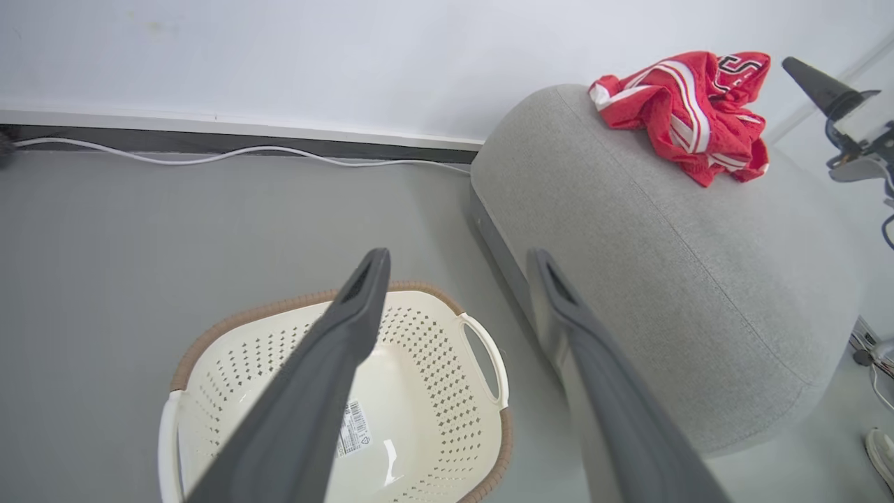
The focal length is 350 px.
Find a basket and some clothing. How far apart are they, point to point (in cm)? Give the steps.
Basket: at (423, 449), depth ~ 39.9 cm
Clothing: at (681, 98), depth ~ 37.9 cm
Offset in the image plane ~ 49.4 cm
Depth offset = 39.9 - 37.9 = 2.0 cm
Straight-line distance = sqrt(offset in the image plane**2 + depth offset**2) = sqrt(49.4**2 + 2.0**2) = 49.4 cm
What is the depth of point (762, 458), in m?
0.615
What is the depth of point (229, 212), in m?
0.452
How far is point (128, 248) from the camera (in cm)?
37.2
